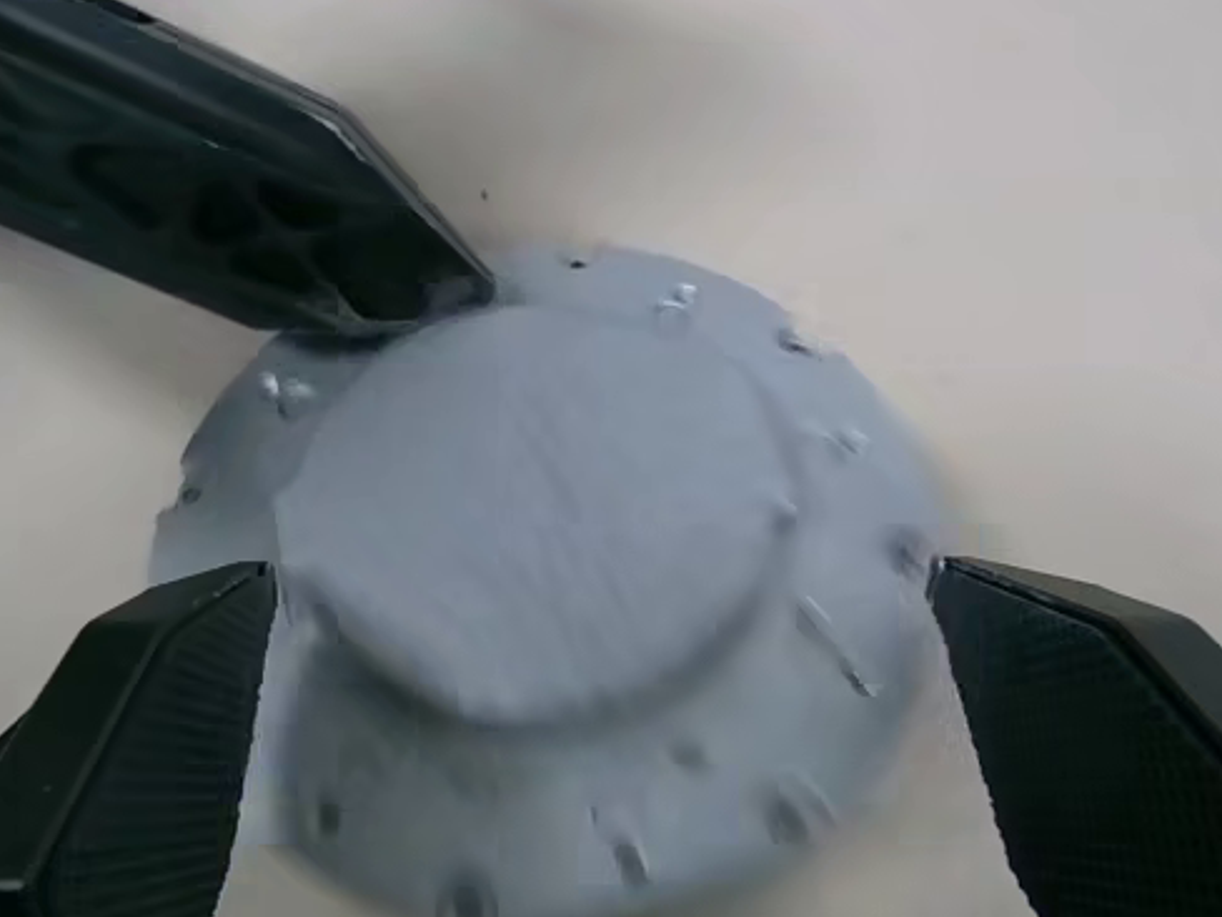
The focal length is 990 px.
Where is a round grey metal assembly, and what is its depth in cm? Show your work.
Location: (594, 532)
Edges: (468, 313), (670, 903)
Span in pixels = sqrt((670 - 468)**2 + (903 - 313)**2) = 624 px
Actual span ~ 7.3 cm
Distance = focal length * actual span / span in pixels = 990 * 7.3 / 624 = 11.6 cm
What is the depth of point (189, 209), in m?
0.119
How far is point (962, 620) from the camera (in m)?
0.093
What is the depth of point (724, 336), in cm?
13.1
